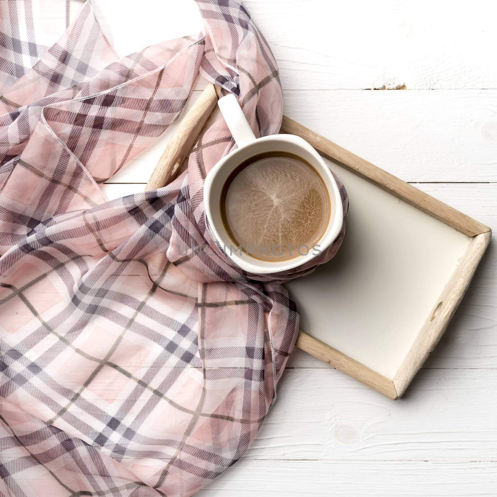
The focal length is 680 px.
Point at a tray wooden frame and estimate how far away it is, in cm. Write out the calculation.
Position in the image: (389, 186)
Edge pixels: (193, 106), (449, 320)
Size in the image = √((449 − 193)² + (320 − 106)²) = 334 px
Actual size ≈ 24.5 cm
Depth = focal length × actual size / size in the image = 680 × 24.5 / 334 = 49.9 cm
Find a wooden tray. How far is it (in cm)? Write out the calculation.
Position in the image: (370, 263)
Edge pixels: (201, 97), (439, 335)
Size in the image = √((439 − 201)² + (335 − 97)²) = 337 px
Actual size ≈ 25.1 cm
Depth = focal length × actual size / size in the image = 680 × 25.1 / 337 = 50.6 cm
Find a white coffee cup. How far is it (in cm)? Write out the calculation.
Position in the image: (241, 156)
Edge pixels: (226, 95), (296, 267)
Size in the image = √((296 − 226)² + (267 − 95)²) = 186 px
Actual size ≈ 12.4 cm
Depth = focal length × actual size / size in the image = 680 × 12.4 / 186 = 45.3 cm
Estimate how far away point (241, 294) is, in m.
0.516
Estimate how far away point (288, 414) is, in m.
0.533
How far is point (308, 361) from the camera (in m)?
0.531
